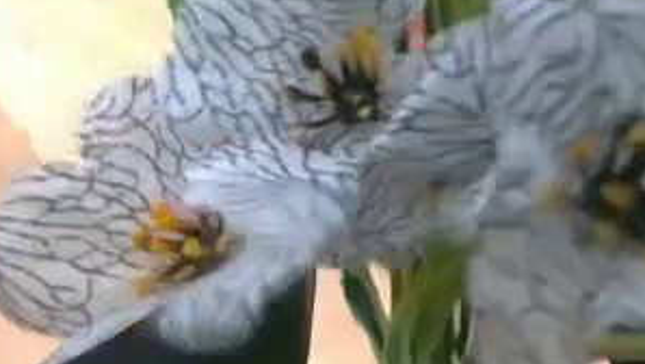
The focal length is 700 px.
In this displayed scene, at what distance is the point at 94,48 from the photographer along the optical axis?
1.600ft

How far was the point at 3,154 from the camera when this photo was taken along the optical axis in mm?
445

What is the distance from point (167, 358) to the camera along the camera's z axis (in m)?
0.068

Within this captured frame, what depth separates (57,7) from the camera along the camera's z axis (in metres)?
0.518

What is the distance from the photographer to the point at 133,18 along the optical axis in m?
0.500

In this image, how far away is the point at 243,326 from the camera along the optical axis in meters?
0.072

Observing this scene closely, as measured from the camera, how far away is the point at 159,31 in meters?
0.488
